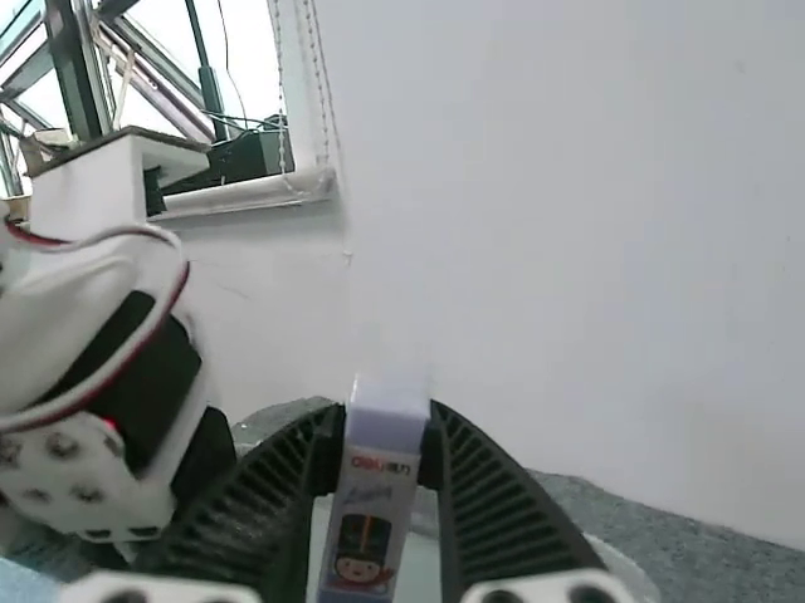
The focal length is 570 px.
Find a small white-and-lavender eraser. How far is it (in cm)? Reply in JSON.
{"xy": [375, 504], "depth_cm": 12.2}
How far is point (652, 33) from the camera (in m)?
0.32
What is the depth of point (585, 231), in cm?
36.7
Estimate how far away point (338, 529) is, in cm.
12.3
